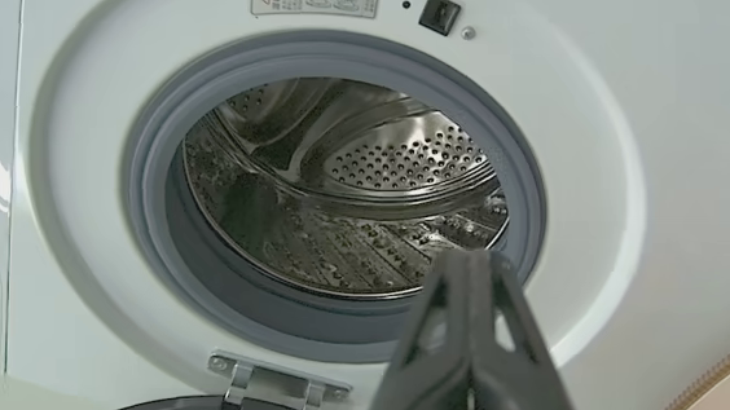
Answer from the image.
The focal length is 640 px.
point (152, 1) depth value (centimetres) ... 44
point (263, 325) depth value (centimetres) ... 63
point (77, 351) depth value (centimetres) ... 64
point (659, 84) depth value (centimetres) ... 42
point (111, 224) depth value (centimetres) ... 57
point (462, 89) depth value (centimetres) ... 46
